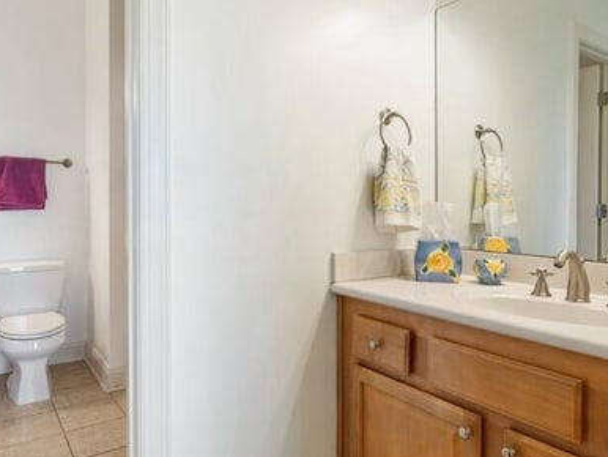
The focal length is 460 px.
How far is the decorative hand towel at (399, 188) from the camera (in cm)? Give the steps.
Edge pixels: (397, 146), (397, 231)
True size ≈ 29.8 cm
Apparent size = 231 − 146 = 85 px
Distance from the camera = focal length × true size ÷ apparent size = 460 × 29.8 ÷ 85 = 161.3 cm
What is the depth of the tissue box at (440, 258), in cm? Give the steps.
Edge pixels: (413, 261), (462, 261)
True size ≈ 17.1 cm
Apparent size = 462 − 413 = 49 px
Distance from the camera = focal length × true size ÷ apparent size = 460 × 17.1 ÷ 49 = 160.5 cm
